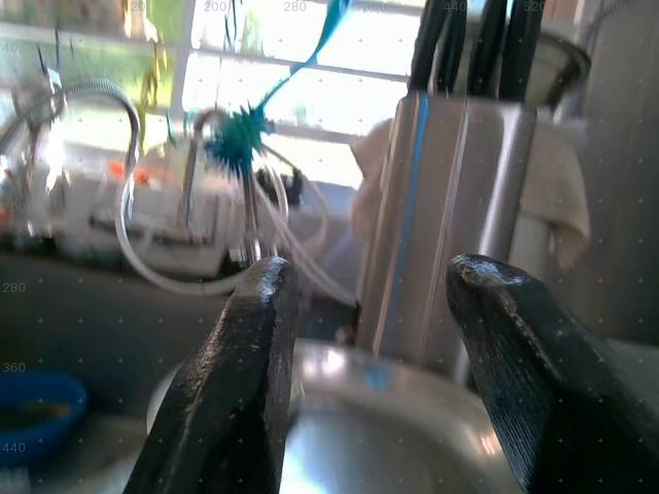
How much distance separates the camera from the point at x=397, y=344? 32.3cm.
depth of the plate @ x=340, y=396 28.4cm.
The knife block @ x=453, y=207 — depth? 31.1cm.
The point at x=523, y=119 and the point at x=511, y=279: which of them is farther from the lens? The point at x=523, y=119.
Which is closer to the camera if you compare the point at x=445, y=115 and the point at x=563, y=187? The point at x=445, y=115.
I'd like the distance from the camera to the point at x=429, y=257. 31.6cm.
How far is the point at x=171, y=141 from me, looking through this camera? 60.6cm.
